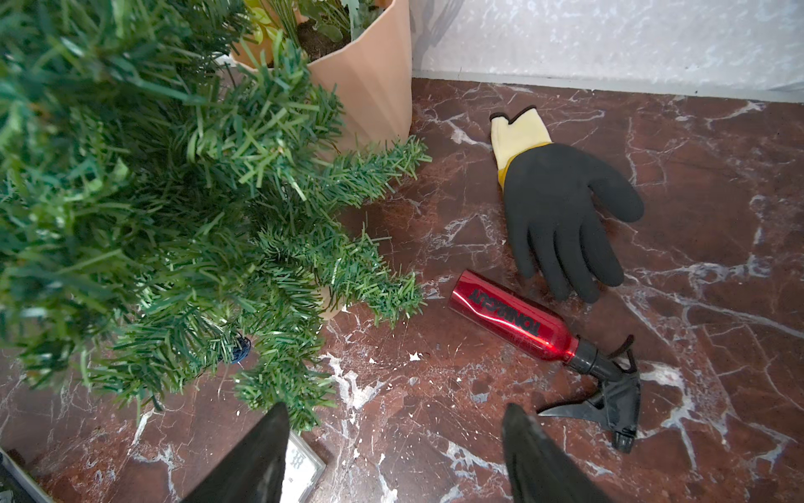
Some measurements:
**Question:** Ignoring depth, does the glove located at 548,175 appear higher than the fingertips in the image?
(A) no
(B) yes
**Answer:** (B)

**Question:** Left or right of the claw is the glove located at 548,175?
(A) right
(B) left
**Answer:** (A)

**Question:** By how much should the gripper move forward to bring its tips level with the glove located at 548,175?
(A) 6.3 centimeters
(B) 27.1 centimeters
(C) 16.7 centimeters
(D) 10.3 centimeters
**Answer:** (B)

